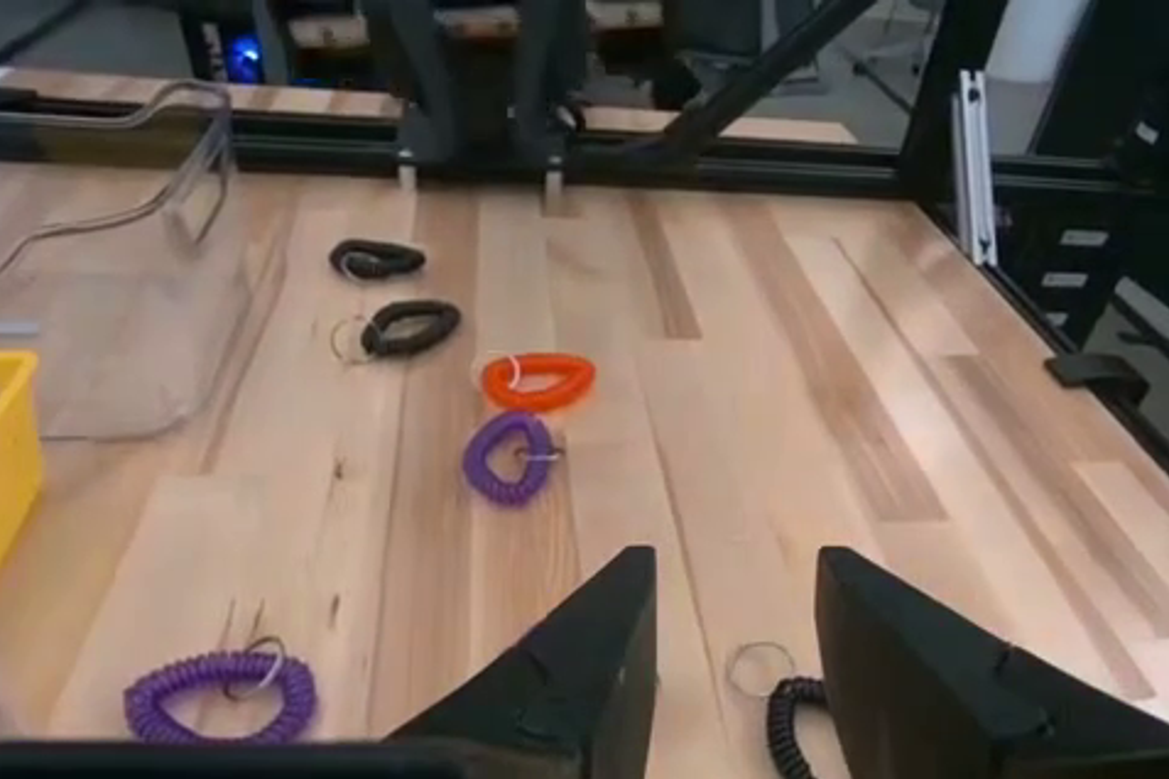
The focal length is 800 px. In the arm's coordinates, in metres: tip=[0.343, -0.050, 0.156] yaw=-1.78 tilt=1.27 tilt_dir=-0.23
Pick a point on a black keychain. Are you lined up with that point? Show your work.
Black keychain: at (807, 750)
Going straight down, the gripper lands: below the picture
Offset right in the picture ≈ 0.050 m
Offset up in the picture ≈ 0.084 m
Picture right, in the arm's axes = (cos(yaw), sin(yaw)) = (cos(-1.78), sin(-1.78)) = (-0.208, -0.978)
Picture up, in the arm's axes = (-sin(yaw), cos(yaw)) = (0.978, -0.208)
Move = offset right × picture right + offset up × picture up = 0.050 × (-0.208, -0.978) + 0.084 × (0.978, -0.208) = (0.072, -0.066) m
New position = tip + move = (0.343, -0.050) + (0.072, -0.066) = (0.415, -0.116) m
Distance to move = √(0.072² + (-0.066)²) = 0.098 m
Lined up (within 0.02 m)? 0.098 ≥ 0.02, so no
